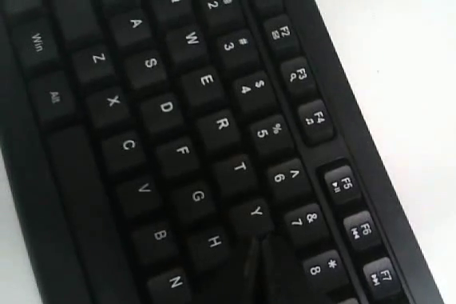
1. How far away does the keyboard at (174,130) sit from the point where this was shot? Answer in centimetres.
Approximately 15.9 cm.
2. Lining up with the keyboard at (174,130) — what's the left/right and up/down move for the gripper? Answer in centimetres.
3.3 cm to the left; 3.5 cm up.
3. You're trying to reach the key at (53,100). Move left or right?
Left.
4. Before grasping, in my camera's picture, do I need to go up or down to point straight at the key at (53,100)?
Up.
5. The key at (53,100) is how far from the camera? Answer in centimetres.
Approximately 16.0 cm.
